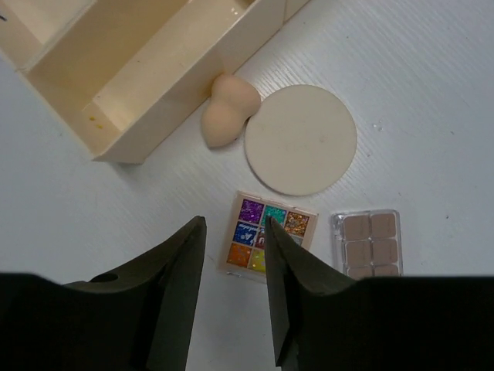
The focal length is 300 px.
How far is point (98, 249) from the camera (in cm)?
26.8
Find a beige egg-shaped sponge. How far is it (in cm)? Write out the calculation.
Location: (235, 100)
Opposite edges: (219, 146), (242, 79)
Span in the image = sqrt((242 - 219)^2 + (146 - 79)^2) = 71 px
True span ≈ 5.3 cm
Depth = focal length * true span / span in the image = 300 * 5.3 / 71 = 22.4 cm
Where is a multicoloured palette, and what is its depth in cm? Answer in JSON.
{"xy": [242, 258], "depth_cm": 25.6}
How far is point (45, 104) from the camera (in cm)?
18.7
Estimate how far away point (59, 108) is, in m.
0.194
